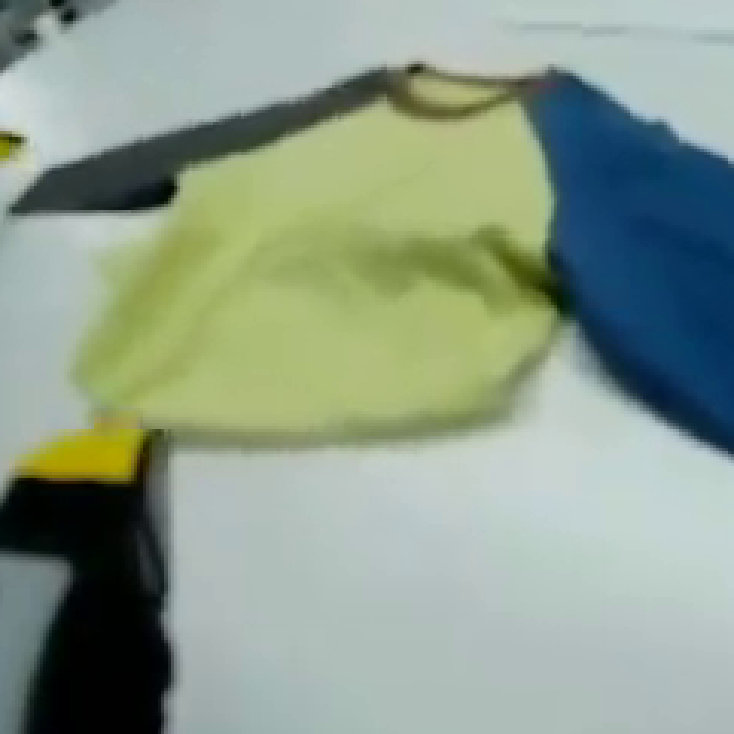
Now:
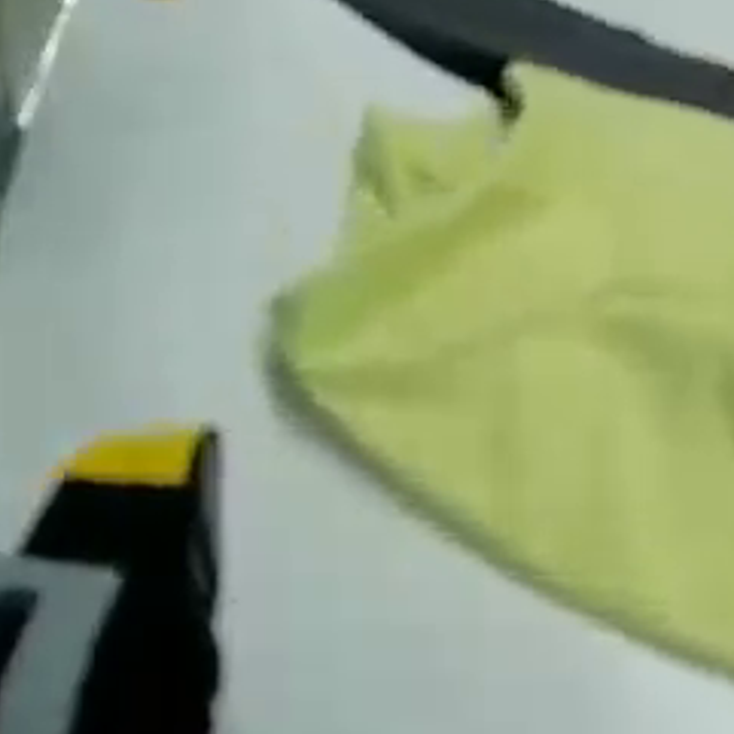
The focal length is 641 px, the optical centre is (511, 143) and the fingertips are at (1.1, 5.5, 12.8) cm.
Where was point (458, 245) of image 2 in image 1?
[166, 285]
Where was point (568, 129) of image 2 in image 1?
[221, 188]
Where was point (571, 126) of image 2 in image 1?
[223, 185]
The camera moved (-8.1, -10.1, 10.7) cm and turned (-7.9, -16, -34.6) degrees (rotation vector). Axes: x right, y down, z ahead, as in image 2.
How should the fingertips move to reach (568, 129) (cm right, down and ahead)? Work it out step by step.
In image 1: (221, 188)
Lens distortion: too large to triangulate
Depth ≈ 32.4 cm
Right of the camera = (x - centre x) · depth / focal length = (568 - 511) · 32.4 / 641 = 2.9 cm
Down from the camera = (y - centre y) · depth / focal length = (129 - 143) · 32.4 / 641 = -0.7 cm
From the fingertips = (right, down, depth) - fingertips = (2.9, -0.7, 32.4) - (1.1, 5.5, 12.8) = (1.8, -6.2, 19.6) cm
If I closed now, would that point be between the fingertips? no
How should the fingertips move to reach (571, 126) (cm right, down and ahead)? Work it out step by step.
In image 1: (223, 185)
Lens distortion: too large to triangulate
Depth ≈ 33.0 cm
Right of the camera = (x - centre x) · depth / focal length = (571 - 511) · 33.0 / 641 = 3.1 cm
Down from the camera = (y - centre y) · depth / focal length = (126 - 143) · 33.0 / 641 = -0.9 cm
From the fingertips = (right, down, depth) - fingertips = (3.1, -0.9, 33.0) - (1.1, 5.5, 12.8) = (2.0, -6.4, 20.2) cm
If I closed now, would that point be between the fingertips? no
